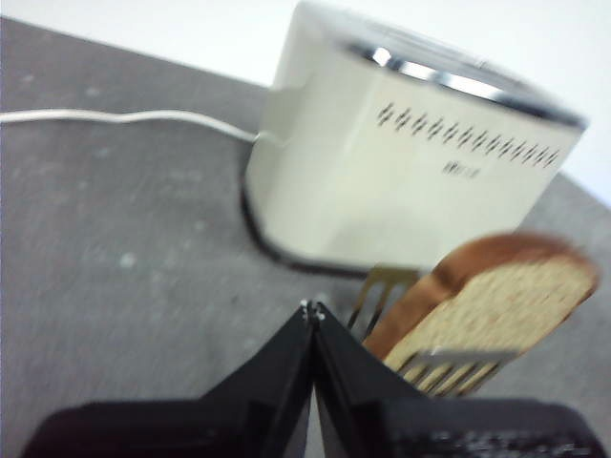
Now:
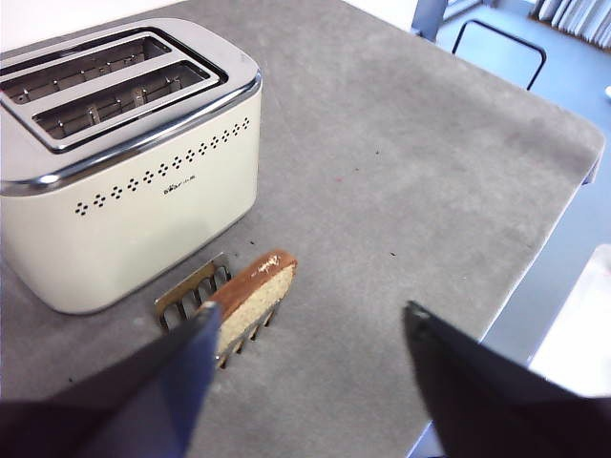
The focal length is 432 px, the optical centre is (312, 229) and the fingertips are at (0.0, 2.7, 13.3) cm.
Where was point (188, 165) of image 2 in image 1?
[484, 153]
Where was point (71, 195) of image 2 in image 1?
[390, 91]
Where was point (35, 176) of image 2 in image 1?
[377, 45]
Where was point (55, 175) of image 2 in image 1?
[390, 56]
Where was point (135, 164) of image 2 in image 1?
[454, 105]
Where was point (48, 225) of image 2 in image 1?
[347, 112]
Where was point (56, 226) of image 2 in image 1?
[350, 121]
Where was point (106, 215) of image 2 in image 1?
[393, 143]
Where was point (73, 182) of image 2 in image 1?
[400, 81]
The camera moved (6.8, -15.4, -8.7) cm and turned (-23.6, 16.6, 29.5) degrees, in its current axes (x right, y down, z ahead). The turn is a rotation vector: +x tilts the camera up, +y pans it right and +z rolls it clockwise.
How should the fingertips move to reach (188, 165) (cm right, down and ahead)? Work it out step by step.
Same point in image 1: (484, 153)
Lens distortion: small
Without the rotation = (484, 153) rotated by (23.6, -16.6, -29.5) degrees = (258, -98)
Disparity in y = -98 − 165 = -263 px
Pixels from centre = -98 − 229 = -327 px
Depth = (focal length × move down − pixels from centre × move ahead) / disparity = (432 × (-15.4) − (-327) × (-8.7)) / (-263) = (-6652.8 − 2844.9) / (-263) = -9497.7 / (-263) = 36.1 cm
Right of the camera = (x − centre x) × depth / focal length = (188 − 312) × 36.1 / 432 = -10.4 cm
Down from the camera = (y − centre y) × depth / focal length = (165 − 229) × 36.1 / 432 = -5.3 cm
Offset = (right, down, depth) − fingertips = (-10.4, -5.3, 36.1) − (0.0, 2.7, 13.3) = (-10.4, -8.0, 22.8) cm
Would closing now pinch that exact spot? no
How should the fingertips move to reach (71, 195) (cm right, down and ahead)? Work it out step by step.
Same point in image 1: (390, 91)
Lens distortion: small
Without the rotation = (390, 91) rotated by (23.6, -16.6, -29.5) degrees = (115, -140)
Disparity in y = -140 − 195 = -335 px
Pixels from centre = -140 − 229 = -369 px
Depth = (focal length × move down − pixels from centre × move ahead) / disparity = (432 × (-15.4) − (-369) × (-8.7)) / (-335) = (-6652.8 − 3210.3) / (-335) = -9863.1 / (-335) = 29.4 cm
Right of the camera = (x − centre x) × depth / focal length = (71 − 312) × 29.4 / 432 = -16.4 cm
Down from the camera = (y − centre y) × depth / focal length = (195 − 229) × 29.4 / 432 = -2.3 cm
Offset = (right, down, depth) − fingertips = (-16.4, -2.3, 29.4) − (0.0, 2.7, 13.3) = (-16.4, -5.0, 16.1) cm
Would closing now pinch that exact spot? no
